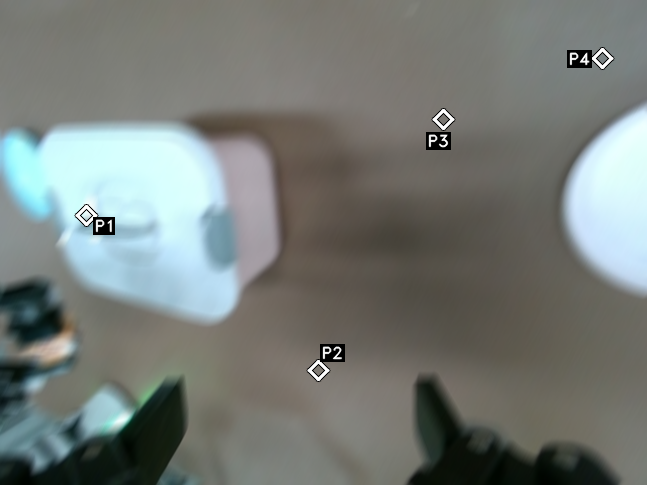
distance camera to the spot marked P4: 34.5 cm
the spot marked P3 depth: 42.4 cm
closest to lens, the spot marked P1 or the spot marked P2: the spot marked P1
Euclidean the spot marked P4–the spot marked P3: 14.5 cm
